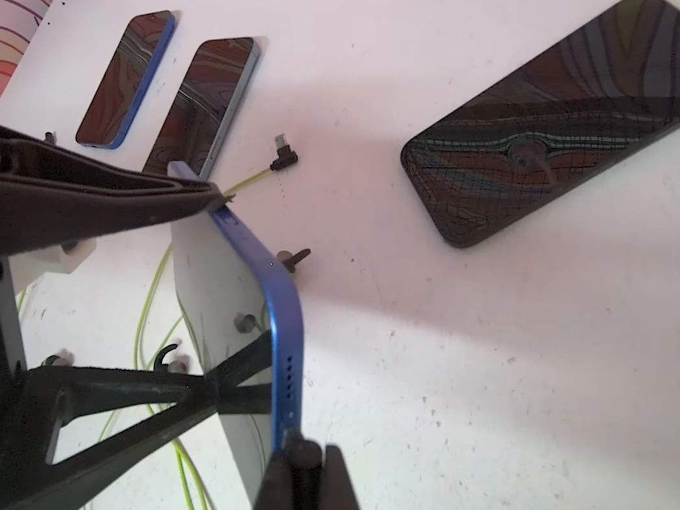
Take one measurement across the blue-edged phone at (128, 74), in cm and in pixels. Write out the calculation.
True span: about 14.8 cm
Opposite edges: (95, 146), (157, 12)
Span in pixels = sqrt((157 - 95)^2 + (146 - 12)^2) = 148 px
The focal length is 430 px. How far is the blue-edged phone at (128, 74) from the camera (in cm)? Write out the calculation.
Distance = focal length * true span / span in pixels = 430 * 14.8 / 148 = 43.0 cm
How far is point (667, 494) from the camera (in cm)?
16.0
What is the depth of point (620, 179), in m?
0.21
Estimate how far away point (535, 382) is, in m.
0.19
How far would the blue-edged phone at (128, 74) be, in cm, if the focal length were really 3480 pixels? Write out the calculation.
Distance = focal length * true span / span in pixels = 3480 * 14.8 / 148 = 348.0 cm
